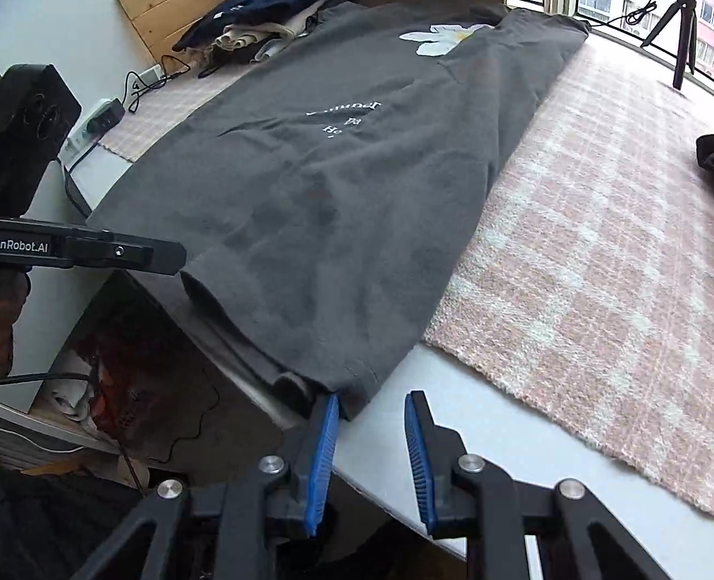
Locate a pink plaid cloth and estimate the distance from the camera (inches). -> column 617, row 251, 6 inches
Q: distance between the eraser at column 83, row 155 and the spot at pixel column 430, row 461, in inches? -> can't see any eraser
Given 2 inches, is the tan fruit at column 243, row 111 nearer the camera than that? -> can't see any tan fruit
